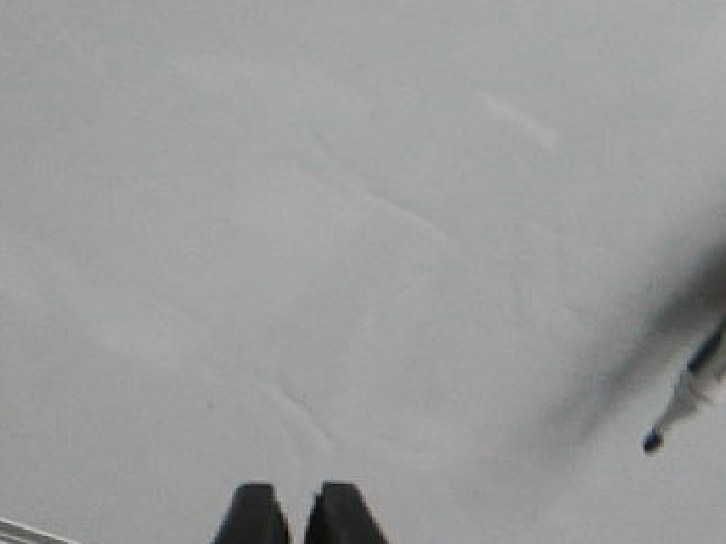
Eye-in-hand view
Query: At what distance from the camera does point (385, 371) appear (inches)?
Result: 12.0 in
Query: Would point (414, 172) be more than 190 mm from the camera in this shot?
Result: yep
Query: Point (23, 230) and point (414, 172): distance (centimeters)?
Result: 10.5 cm
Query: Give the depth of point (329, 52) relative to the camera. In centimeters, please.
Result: 25.8 cm
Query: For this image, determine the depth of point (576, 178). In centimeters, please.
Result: 28.9 cm
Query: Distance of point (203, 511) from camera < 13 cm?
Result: nope
